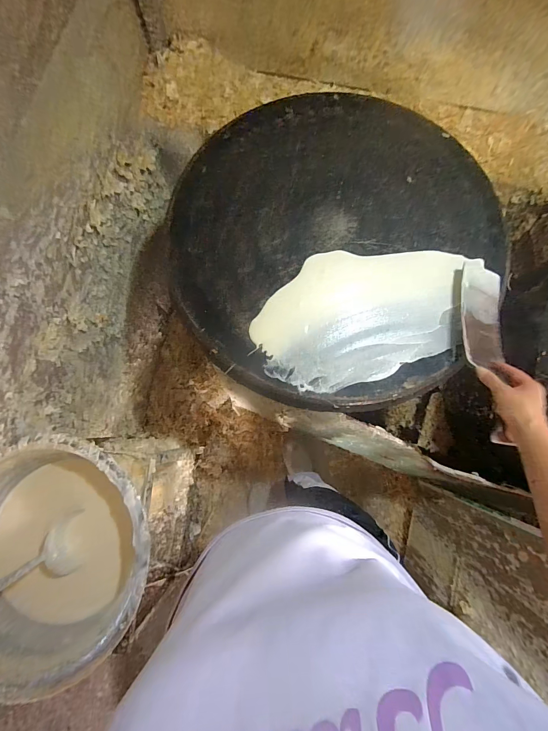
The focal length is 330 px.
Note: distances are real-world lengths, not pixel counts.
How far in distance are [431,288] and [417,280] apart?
0.092ft

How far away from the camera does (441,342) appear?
1.854ft

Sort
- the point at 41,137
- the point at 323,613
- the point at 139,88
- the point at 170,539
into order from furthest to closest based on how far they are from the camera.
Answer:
the point at 170,539, the point at 139,88, the point at 41,137, the point at 323,613

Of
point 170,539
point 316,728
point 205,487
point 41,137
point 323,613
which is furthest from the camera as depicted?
point 205,487

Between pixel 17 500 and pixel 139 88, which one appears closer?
pixel 17 500

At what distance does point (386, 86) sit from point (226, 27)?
15.35 inches

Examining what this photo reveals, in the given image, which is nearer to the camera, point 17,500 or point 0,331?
point 0,331

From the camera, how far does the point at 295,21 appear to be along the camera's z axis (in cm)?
71.7

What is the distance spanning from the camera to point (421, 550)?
1.019 m

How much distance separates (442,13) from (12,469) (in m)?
1.250

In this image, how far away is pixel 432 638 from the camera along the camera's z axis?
19.2 centimetres

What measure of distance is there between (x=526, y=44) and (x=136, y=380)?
1247 millimetres

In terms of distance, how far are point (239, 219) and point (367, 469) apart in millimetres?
1007

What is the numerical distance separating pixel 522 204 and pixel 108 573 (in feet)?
4.091

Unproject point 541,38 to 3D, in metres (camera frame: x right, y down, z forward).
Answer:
(0.519, -0.634, 0.645)

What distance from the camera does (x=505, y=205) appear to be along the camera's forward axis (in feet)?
2.667

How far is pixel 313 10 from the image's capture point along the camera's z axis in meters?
0.694

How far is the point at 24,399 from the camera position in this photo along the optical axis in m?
0.655

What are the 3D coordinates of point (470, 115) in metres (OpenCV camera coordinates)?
(0.465, -0.593, 0.788)

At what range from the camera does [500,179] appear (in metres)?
0.770

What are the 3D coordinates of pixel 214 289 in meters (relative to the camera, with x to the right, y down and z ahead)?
(-0.104, -0.134, 0.585)

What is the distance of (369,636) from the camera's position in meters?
0.201

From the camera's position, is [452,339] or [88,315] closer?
[452,339]
